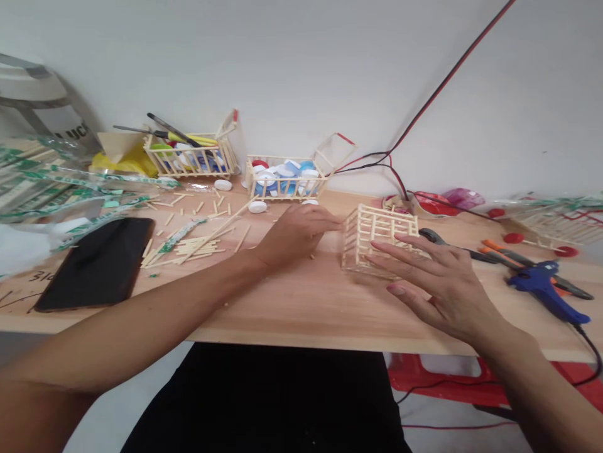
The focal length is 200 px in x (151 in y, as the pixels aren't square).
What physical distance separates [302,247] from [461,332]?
0.633ft

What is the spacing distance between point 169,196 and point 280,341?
348 millimetres

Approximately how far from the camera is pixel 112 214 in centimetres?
28.1

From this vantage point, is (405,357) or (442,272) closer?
(442,272)

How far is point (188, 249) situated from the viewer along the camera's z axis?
28.5 centimetres

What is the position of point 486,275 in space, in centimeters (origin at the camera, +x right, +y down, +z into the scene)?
(35.1, 12.2, 38.8)

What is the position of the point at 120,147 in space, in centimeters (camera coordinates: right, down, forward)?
(-27.8, -16.0, 29.7)

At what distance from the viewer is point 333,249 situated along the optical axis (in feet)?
1.135

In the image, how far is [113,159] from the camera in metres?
0.301

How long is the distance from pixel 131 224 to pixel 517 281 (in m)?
0.663

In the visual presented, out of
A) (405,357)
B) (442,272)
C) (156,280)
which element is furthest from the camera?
(405,357)

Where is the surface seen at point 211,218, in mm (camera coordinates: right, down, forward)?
(-157, -18, 339)

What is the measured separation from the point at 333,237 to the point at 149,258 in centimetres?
28.9

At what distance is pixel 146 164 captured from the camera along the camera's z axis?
35.0 cm

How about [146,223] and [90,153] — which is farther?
[90,153]

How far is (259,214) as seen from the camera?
14.53 inches

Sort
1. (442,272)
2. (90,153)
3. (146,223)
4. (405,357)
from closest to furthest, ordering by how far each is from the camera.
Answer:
(442,272)
(146,223)
(90,153)
(405,357)

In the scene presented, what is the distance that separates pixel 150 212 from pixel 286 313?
301mm

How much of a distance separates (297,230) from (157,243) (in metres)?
0.215

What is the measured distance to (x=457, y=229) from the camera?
477mm

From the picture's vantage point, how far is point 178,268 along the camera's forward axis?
0.268m

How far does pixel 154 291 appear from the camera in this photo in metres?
0.197

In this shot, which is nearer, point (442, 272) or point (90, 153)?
point (442, 272)
